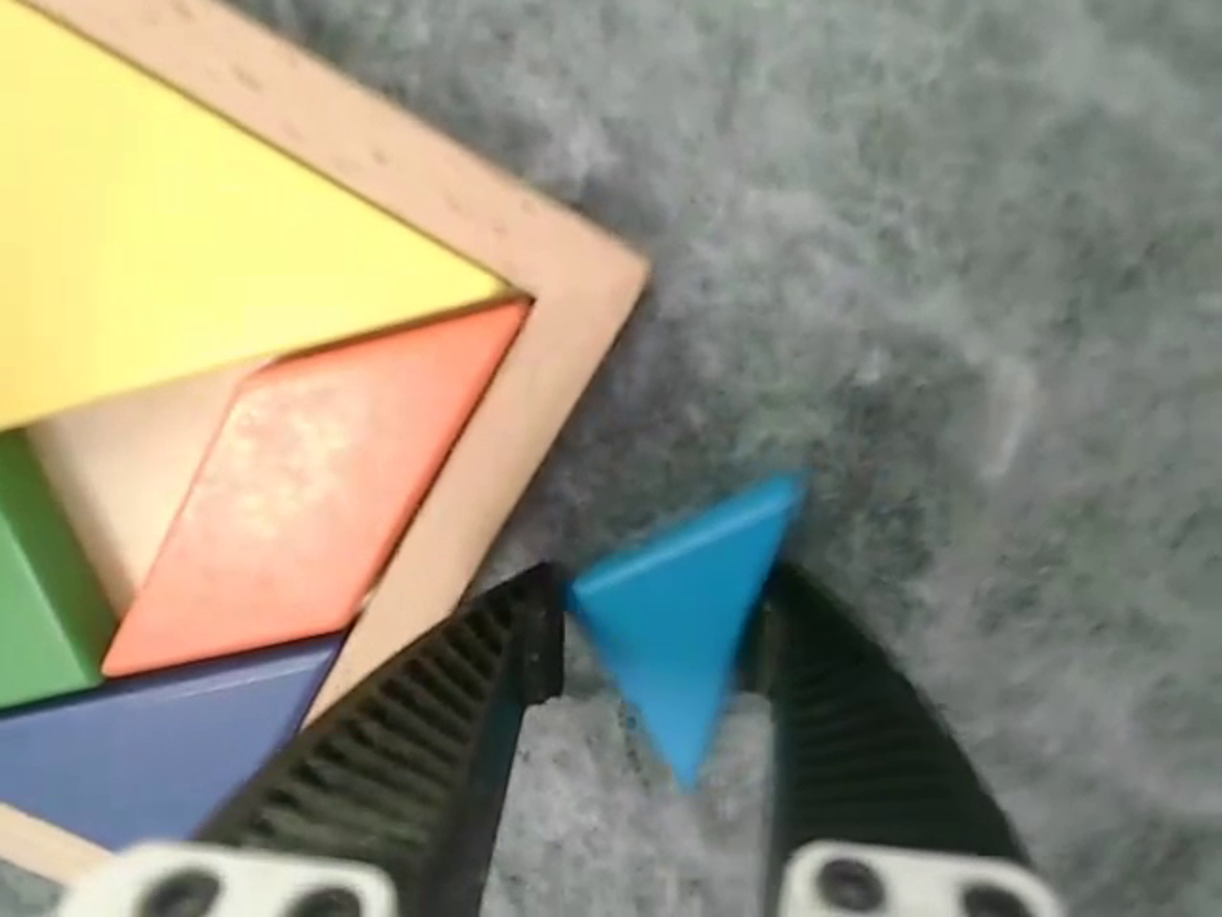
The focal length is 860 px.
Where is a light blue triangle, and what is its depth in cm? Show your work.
Pixel: (678, 610)
Opposite edges: (584, 571), (743, 631)
Size in pixels = √((743 − 584)² + (631 − 571)²) = 170 px
Physical size ≈ 2.2 cm
Depth = focal length × physical size ÷ size in pixels = 860 × 2.2 ÷ 170 = 11.1 cm
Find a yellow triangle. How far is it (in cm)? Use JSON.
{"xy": [172, 251], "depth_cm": 9.6}
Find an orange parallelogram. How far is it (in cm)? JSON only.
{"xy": [306, 480], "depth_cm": 10.7}
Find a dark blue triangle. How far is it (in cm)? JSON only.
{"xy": [151, 746], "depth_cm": 12.0}
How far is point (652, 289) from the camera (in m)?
0.106
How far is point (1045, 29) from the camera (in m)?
0.095
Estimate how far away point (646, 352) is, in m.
0.109
